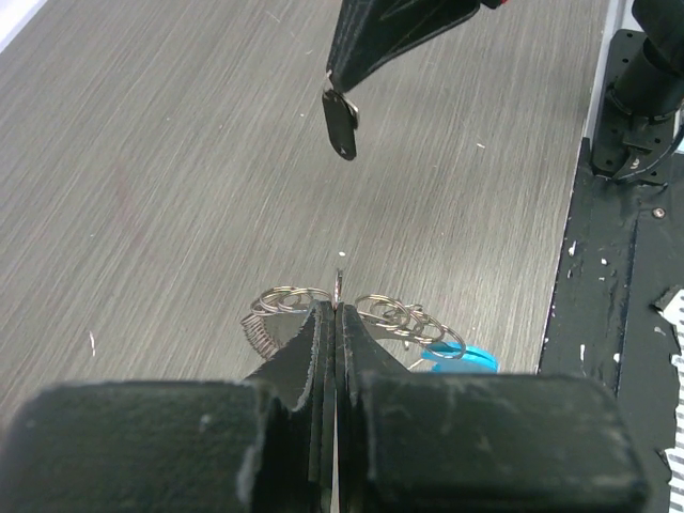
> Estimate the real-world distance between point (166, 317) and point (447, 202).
About 285 mm.
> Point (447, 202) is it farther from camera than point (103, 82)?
No.
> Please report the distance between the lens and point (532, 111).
About 445 mm.
